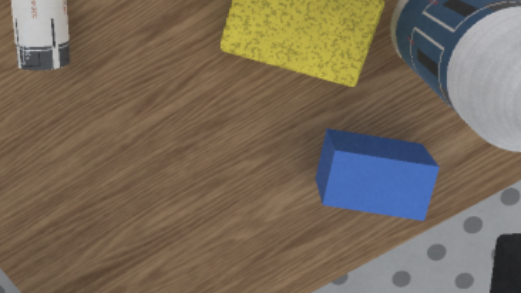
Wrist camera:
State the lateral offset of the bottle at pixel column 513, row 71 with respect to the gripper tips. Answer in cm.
In the left-right direction, the bottle at pixel column 513, row 71 is displaced from the claw by 11.7 cm to the right.
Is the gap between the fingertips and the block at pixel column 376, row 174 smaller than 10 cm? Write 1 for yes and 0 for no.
0
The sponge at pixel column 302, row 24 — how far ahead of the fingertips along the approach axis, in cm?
Along the tool axis, the sponge at pixel column 302, row 24 sits beyond the tool tip by 25.8 cm.
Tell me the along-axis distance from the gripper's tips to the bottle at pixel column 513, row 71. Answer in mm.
In the gripper's forward direction, the gap from the tips to the bottle at pixel column 513, row 71 measures 143 mm.
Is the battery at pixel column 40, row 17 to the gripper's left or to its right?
For alignment with the battery at pixel column 40, row 17, the direction of travel is left.
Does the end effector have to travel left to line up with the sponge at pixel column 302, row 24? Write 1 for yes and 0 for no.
0
